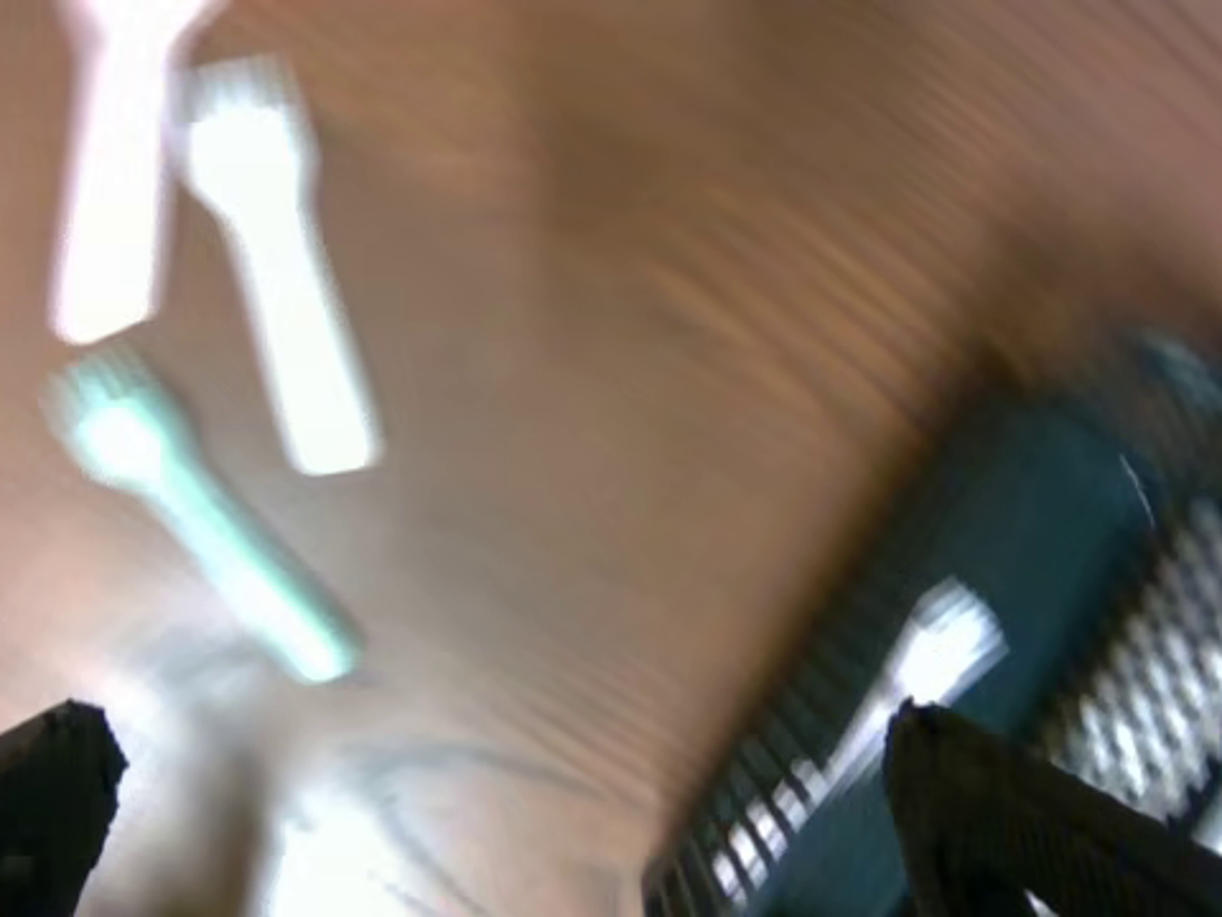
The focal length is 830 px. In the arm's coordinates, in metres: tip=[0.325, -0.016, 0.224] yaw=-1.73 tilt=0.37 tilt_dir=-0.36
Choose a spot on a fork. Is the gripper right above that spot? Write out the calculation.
Fork: pixel (115, 419)
Going straight down, the gripper lands at: (444, 492)
Error right in the picture ≈ -0.125 m
Error up in the picture ≈ 0.029 m
Picture right, in the arm's axes = (cos(yaw), sin(yaw)) = (cos(-1.73), sin(-1.73)) = (-0.159, -0.987)
Picture up, in the arm's axes = (-sin(yaw), cos(yaw)) = (0.987, -0.159)
Move = error right × picture right + error up × picture up = -0.125 × (-0.159, -0.987) + 0.029 × (0.987, -0.159) = (0.048, 0.119) m
New position = tip + move = (0.325, -0.016) + (0.048, 0.119) = (0.373, 0.103) m
Distance to move = √(0.048² + 0.119²) = 0.128 m
Lined up (within 0.02 m)? 0.128 ≥ 0.02, so no
